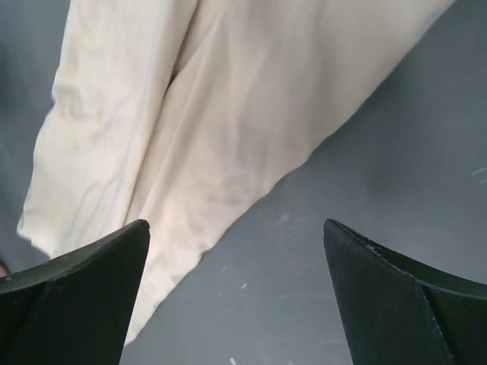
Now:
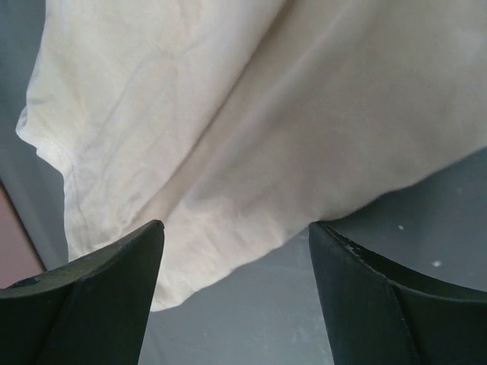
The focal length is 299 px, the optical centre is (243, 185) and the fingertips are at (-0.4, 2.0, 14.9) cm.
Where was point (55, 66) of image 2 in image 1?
[40, 193]
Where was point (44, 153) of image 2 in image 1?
[36, 243]
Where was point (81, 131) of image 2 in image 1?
[60, 227]
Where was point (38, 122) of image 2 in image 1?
[31, 225]
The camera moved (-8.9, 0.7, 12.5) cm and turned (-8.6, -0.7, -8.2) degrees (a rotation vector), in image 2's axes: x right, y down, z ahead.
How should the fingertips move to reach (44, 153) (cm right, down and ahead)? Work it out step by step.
Same point in image 1: (36, 243)
Lens distortion: small, but the parallax is too slight for a reliable depth
Estimated depth ≈ 25.4 cm
Right of the camera ≈ -17.1 cm
Down from the camera ≈ -2.7 cm
Offset = (right, down, depth) - fingertips = (-17.1, -2.7, 25.4) - (-0.4, 2.0, 14.9) = (-16.7, -4.7, 10.5) cm
Between the fingers? no
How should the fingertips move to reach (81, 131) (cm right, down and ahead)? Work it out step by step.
Same point in image 1: (60, 227)
Lens distortion: small
With the camera's turn undone = (60, 227) rotated by (8.6, 0.7, 8.2) degrees = (65, 156)
Shift in y = 156 - 131 = 25 px
Pixels from centre = 156 - 185 = -29 px
Depth = (focal length * move down - pixels from centre * move ahead) / shift = (299 * 0.7 - (-29) * 12.5) / 25 = (209.3 - (-362.5)) / 25 = 571.8 / 25 = 22.9 cm
Right of the camera = (x - centre x) * depth / focal length = (81 - 243) * 22.9 / 299 = -12.4 cm
Down from the camera = (y - centre y) * depth / focal length = (131 - 185) * 22.9 / 299 = -4.1 cm
Offset = (right, down, depth) - fingertips = (-12.4, -4.1, 22.9) - (-0.4, 2.0, 14.9) = (-12.0, -6.1, 8.0) cm
Between the fingers? no
